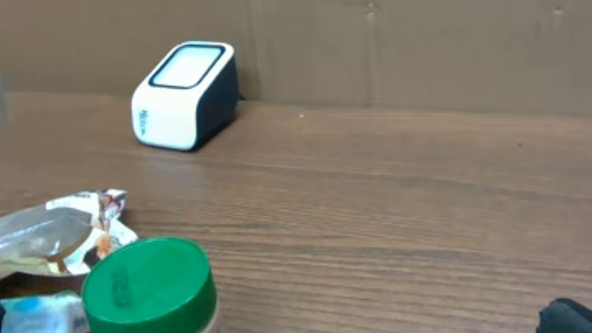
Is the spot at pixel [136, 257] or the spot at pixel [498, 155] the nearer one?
The spot at pixel [136, 257].
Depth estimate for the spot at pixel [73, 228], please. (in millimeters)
381 mm.
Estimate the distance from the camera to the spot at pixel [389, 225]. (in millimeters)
439 mm.
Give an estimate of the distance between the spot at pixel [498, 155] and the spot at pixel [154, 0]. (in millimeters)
471 mm.
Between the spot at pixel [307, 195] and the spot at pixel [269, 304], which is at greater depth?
The spot at pixel [307, 195].
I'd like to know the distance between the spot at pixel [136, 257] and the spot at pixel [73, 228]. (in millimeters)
115 mm.
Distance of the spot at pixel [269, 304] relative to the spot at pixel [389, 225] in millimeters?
124 mm.
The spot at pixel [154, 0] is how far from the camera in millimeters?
694 mm.
